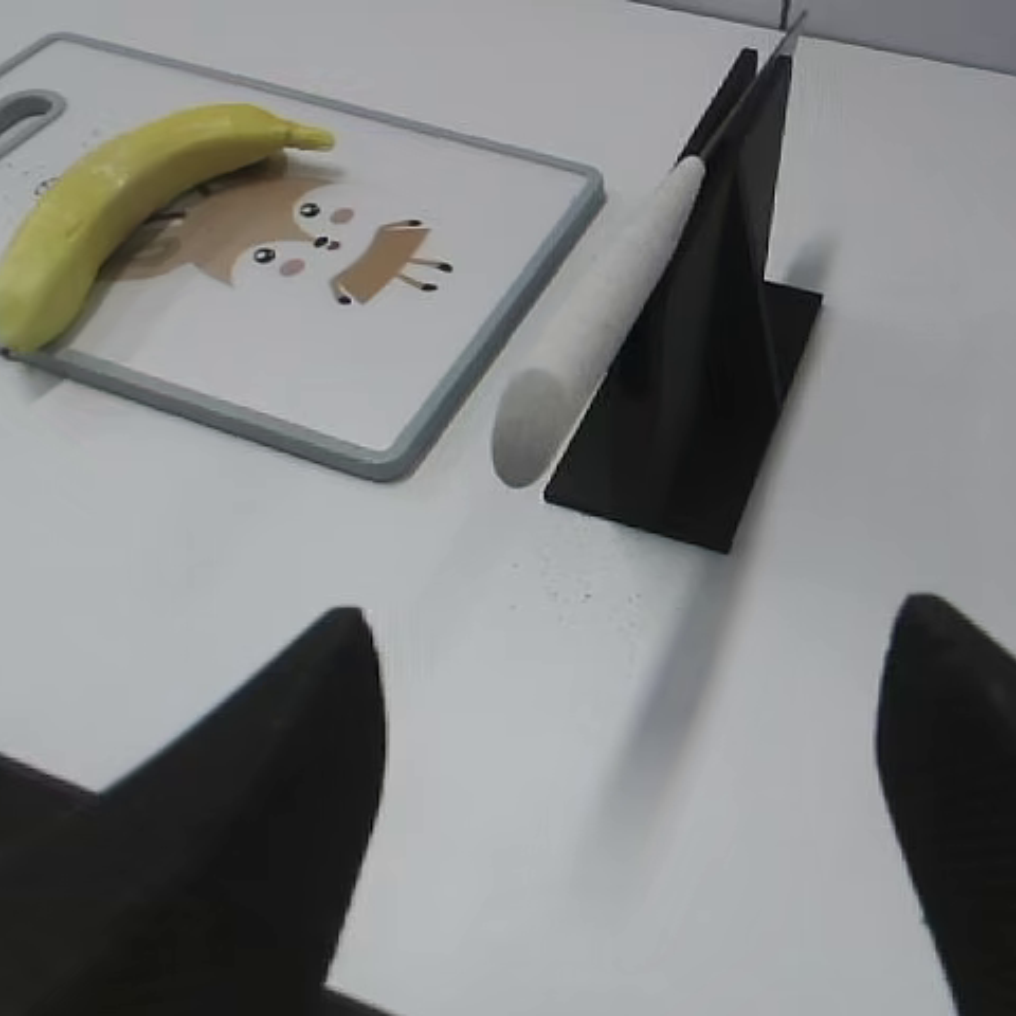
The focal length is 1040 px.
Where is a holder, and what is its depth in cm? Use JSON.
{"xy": [665, 456], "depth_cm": 39.1}
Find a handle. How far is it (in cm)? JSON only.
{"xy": [547, 396], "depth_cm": 25.2}
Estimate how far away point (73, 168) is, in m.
0.486
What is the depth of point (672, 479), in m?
0.411
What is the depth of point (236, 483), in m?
0.419
